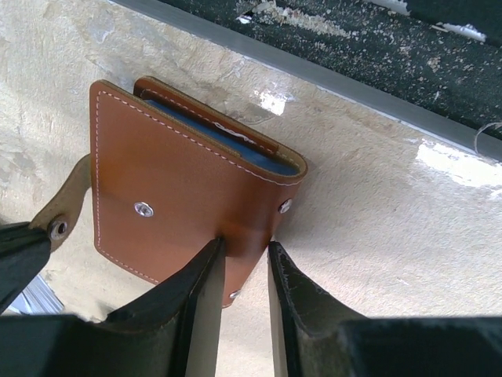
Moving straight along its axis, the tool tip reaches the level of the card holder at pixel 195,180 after 0.7 cm.
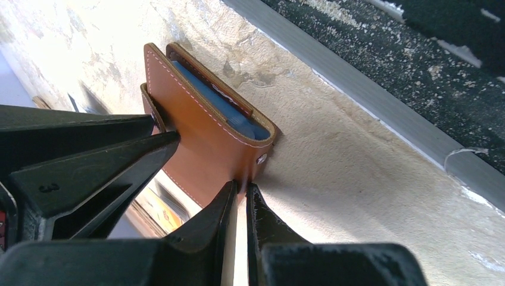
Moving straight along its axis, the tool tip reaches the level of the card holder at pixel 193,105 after 1.4 cm.
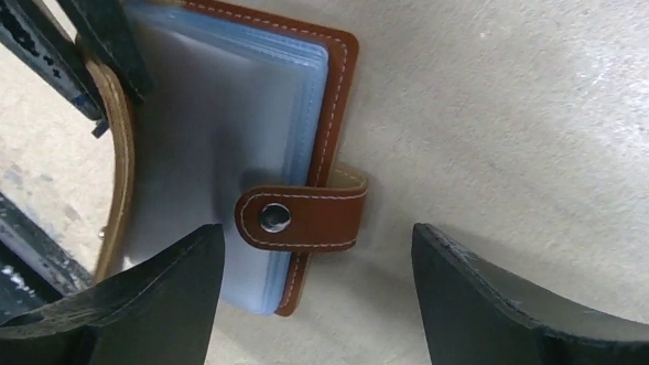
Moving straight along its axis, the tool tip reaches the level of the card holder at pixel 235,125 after 1.8 cm.
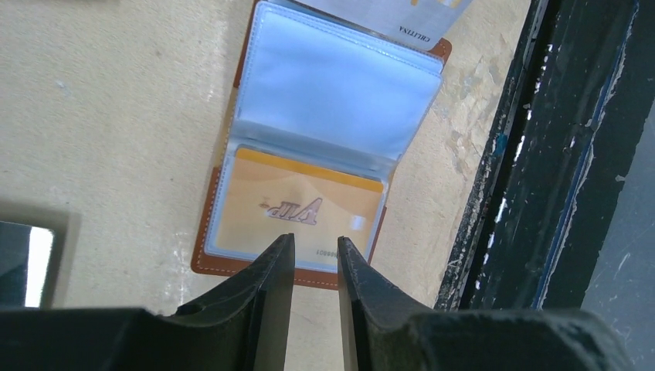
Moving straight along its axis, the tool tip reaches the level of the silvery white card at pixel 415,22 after 7.2 cm.
